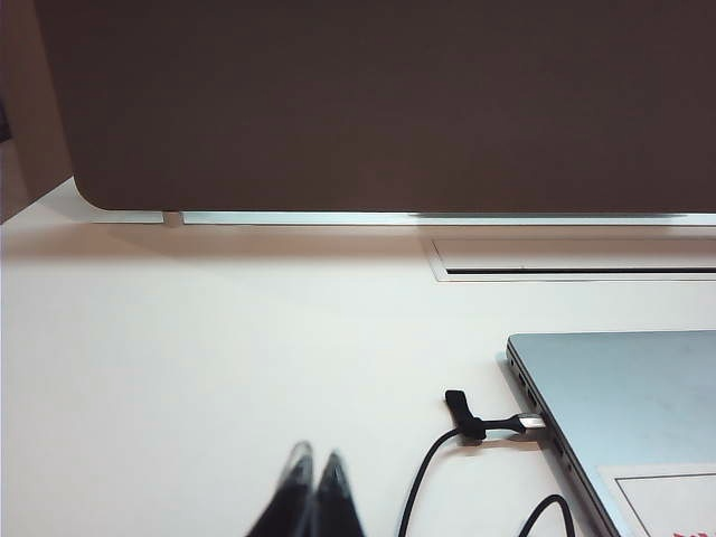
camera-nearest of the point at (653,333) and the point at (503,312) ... The point at (653,333).
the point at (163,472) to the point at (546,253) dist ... 0.462 m.
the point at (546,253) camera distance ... 0.592 m.
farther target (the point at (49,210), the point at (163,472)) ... The point at (49,210).
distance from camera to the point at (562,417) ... 0.317 m.
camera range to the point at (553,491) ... 0.292 m.
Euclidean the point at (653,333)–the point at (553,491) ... 0.185 m.
